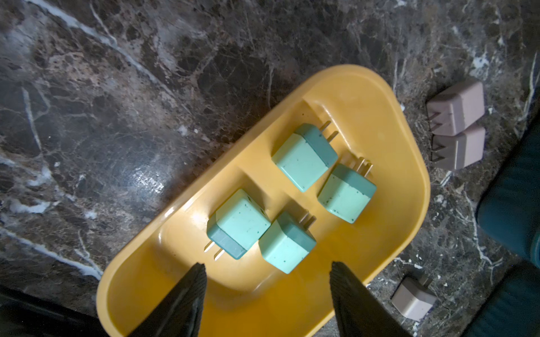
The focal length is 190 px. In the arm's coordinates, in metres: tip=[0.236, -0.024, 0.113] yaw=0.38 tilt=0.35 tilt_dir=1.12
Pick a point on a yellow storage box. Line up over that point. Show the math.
Yellow storage box: pixel (380, 140)
Going straight down, the gripper lands at: (245, 207)
Gap right in the image ≈ 0.117 m
Gap up in the image ≈ 0.051 m
Image right, in the arm's axes = (cos(yaw), sin(yaw)) = (cos(0.38), sin(0.38)) = (0.929, 0.371)
Image up, in the arm's axes = (-sin(yaw), cos(yaw)) = (-0.371, 0.929)
Move = gap right · image right + gap up · image up = 0.117 · (0.929, 0.371) + 0.051 · (-0.371, 0.929) = (0.090, 0.091) m
New position = tip + move = (0.236, -0.024) + (0.090, 0.091) = (0.326, 0.067) m
Length of the move = √(0.090² + 0.091²) = 0.128 m
Already lined up (within 0.02 m)? 0.128 ≥ 0.02, so no
